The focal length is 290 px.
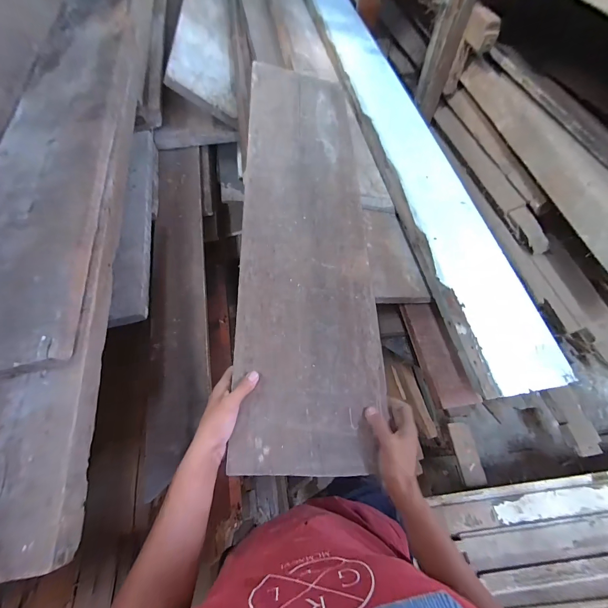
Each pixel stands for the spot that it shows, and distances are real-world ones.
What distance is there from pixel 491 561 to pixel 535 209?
4.493 feet

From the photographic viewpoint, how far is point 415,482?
1.520ft

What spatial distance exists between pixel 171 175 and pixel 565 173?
123.5 centimetres

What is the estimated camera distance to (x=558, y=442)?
6.883ft

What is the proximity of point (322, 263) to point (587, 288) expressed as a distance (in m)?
1.057

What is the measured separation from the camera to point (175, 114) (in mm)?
1036

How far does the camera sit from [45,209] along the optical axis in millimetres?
579

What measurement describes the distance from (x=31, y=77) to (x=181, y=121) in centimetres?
39.5

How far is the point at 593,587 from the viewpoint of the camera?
1128mm

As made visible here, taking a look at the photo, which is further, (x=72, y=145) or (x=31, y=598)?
(x=31, y=598)

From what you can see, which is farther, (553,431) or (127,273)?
(553,431)

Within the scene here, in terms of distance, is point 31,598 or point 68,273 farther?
point 31,598

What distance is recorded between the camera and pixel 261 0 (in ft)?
4.342

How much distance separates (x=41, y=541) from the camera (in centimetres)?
36.4

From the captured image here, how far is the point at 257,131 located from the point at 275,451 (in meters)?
0.725

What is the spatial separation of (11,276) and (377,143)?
98.6cm

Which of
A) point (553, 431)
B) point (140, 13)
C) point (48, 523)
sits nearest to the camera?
point (48, 523)

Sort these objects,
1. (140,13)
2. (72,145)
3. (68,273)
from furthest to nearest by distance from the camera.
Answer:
(140,13) > (72,145) > (68,273)

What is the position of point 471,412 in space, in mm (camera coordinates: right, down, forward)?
(1203, 777, 2102)

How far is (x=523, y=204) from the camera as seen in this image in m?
1.055

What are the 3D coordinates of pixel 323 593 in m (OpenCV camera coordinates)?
(0.016, 0.244, 0.247)

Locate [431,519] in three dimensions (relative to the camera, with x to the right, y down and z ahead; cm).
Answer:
(18.6, 31.5, 42.8)

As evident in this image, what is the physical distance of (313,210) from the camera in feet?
2.248
